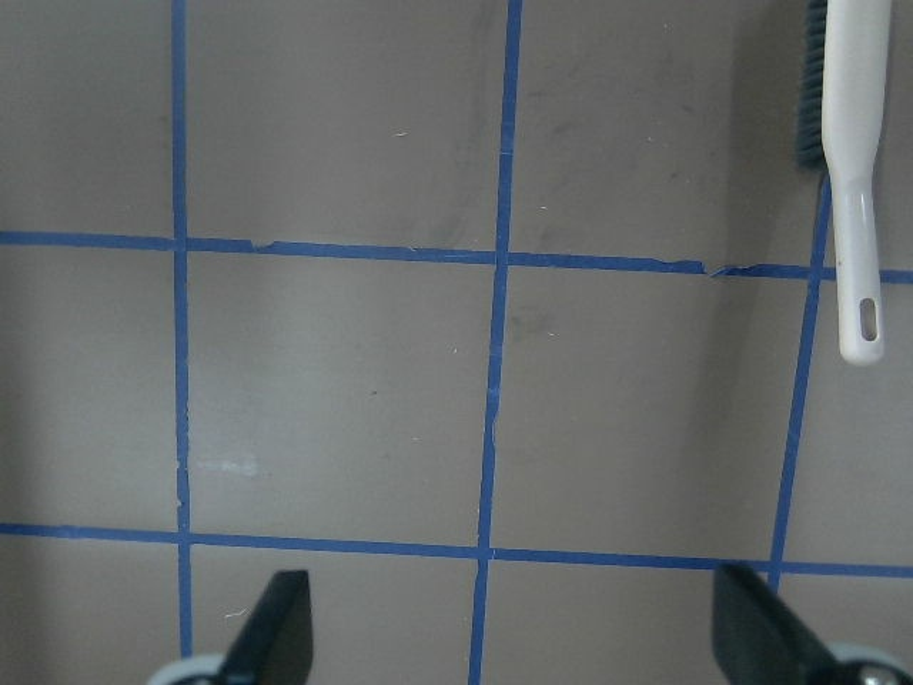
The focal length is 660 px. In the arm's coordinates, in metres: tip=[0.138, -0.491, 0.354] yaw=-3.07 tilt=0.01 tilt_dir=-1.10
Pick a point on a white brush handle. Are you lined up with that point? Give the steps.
White brush handle: at (858, 32)
Spot straight below the gripper: (481, 376)
Offset right in the image ≈ 0.244 m
Offset up in the image ≈ 0.225 m
Image right, in the arm's axes = (cos(yaw), sin(yaw)) = (cos(-3.07), sin(-3.07)) = (-0.997, -0.072)
Image up, in the arm's axes = (-sin(yaw), cos(yaw)) = (0.072, -0.997)
Move = offset right · image right + offset up · image up = 0.244 · (-0.997, -0.072) + 0.225 · (0.072, -0.997) = (-0.227, -0.242) m
Target = tip + move = (0.138, -0.491) + (-0.227, -0.242) = (-0.089, -0.733) m
Length of the move = √((-0.227)² + (-0.242)²) = 0.332 m
Lined up (within 0.02 m)? 0.332 ≥ 0.02, so no
